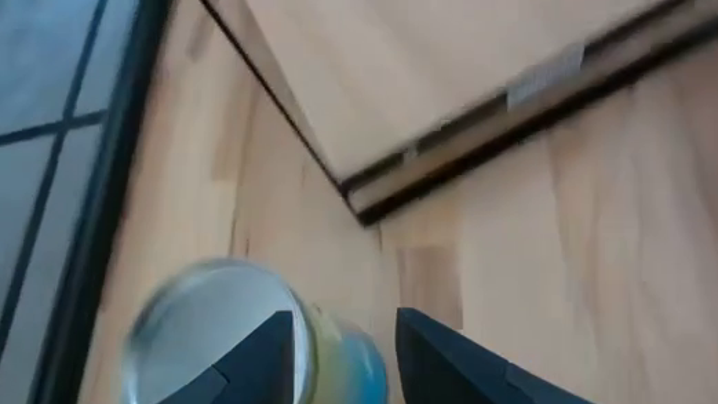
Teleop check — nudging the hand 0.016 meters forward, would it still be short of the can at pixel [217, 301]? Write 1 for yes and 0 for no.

1

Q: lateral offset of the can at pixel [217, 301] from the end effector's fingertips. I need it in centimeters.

3.7 centimeters left, roughly.

